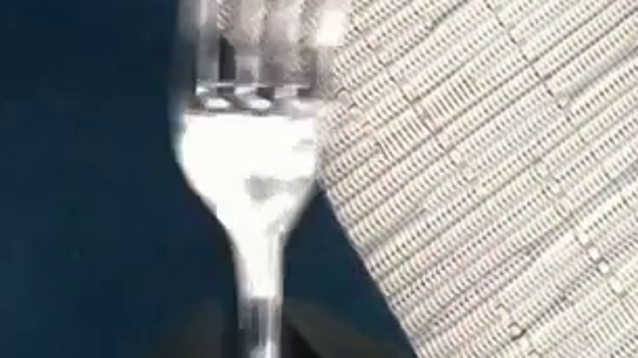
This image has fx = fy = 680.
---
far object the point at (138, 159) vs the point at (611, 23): The point at (611, 23).
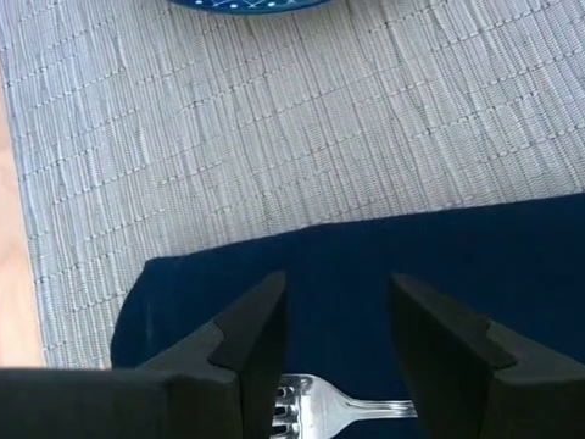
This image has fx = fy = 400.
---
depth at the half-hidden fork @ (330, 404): 154 mm.
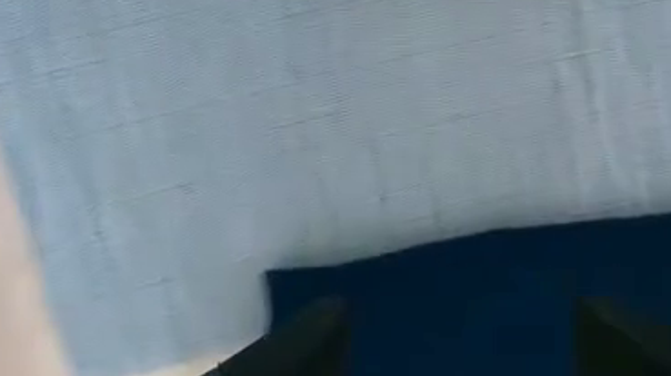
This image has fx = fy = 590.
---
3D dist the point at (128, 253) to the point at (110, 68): 63 mm.
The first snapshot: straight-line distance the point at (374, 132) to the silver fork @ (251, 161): 28 mm.
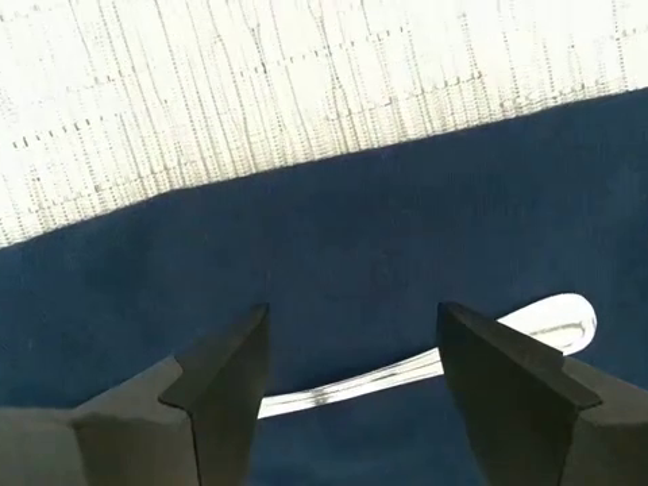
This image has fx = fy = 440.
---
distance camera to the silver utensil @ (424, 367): 148 mm.
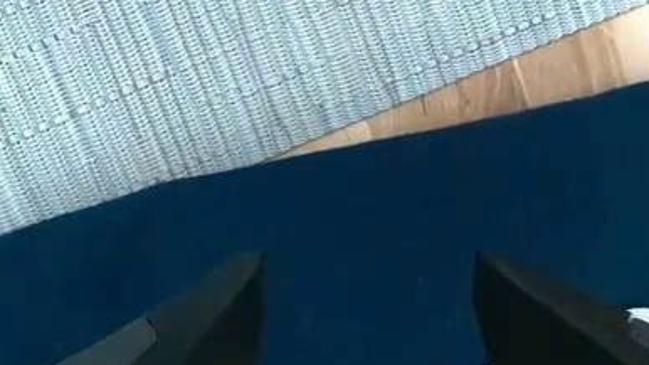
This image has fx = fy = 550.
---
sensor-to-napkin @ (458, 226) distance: 148 mm.
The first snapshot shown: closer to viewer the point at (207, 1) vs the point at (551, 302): The point at (207, 1).
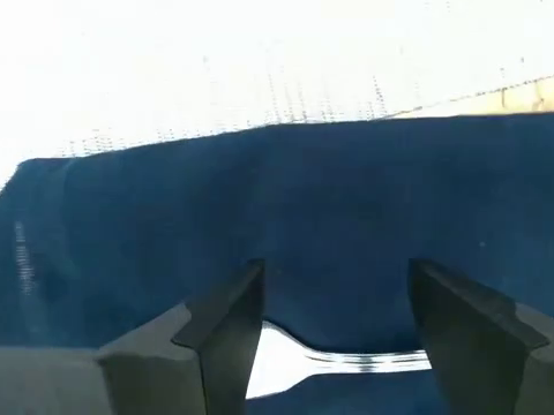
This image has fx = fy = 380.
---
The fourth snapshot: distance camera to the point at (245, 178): 133 mm.
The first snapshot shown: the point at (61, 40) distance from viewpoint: 115 mm.
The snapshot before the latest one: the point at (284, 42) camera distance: 148 mm.
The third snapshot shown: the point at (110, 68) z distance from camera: 210 mm.
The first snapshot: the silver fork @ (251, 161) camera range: 124 mm.
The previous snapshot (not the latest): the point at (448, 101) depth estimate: 151 mm.
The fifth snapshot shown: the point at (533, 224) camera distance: 150 mm.
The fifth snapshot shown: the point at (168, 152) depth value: 148 mm.
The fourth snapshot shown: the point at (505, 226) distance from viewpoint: 145 mm.
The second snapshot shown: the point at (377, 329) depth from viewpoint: 155 mm.
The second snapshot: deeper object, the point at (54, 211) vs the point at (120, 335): The point at (54, 211).
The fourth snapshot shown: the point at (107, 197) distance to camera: 138 mm.
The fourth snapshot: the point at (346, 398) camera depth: 145 mm.
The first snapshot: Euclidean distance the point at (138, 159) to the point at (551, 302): 89 mm.
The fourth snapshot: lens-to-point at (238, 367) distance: 77 mm.
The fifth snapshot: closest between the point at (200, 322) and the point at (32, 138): The point at (200, 322).
